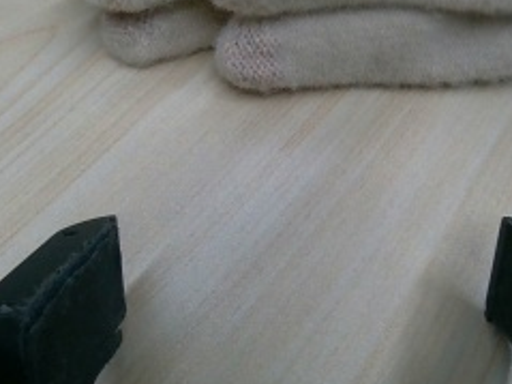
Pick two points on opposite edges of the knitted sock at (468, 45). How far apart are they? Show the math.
True span: about 1.8 cm
Edge pixels: (467, 16), (470, 80)
Span in pixels = sqrt((470 - 467)^2 + (80 - 16)^2) = 64 px
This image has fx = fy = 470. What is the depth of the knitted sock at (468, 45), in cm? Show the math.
Depth = focal length * true span / span in pixels = 470 * 1.8 / 64 = 13.2 cm
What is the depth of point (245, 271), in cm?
10.7
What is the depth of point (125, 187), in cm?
11.8
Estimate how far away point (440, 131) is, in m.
0.13
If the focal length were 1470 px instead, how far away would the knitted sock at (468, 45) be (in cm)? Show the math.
Depth = focal length * true span / span in pixels = 1470 * 1.8 / 64 = 41.3 cm
